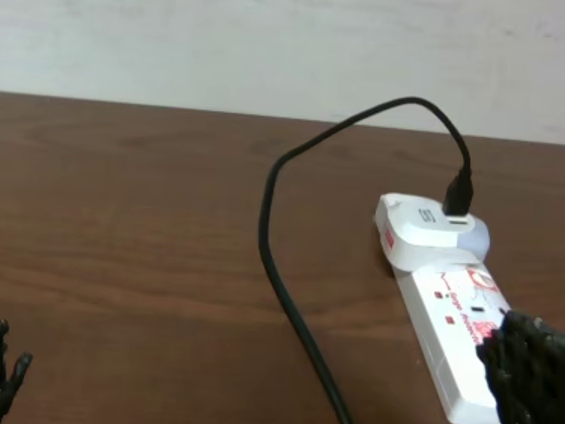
Prompt: Looking at this photo, what's the depth of the white adapter located at <433, 242>? Roughly is fine.
Response: 33 cm

Prompt: gripper has to go left to reach the white adapter located at <433, 242>?
Response: nope

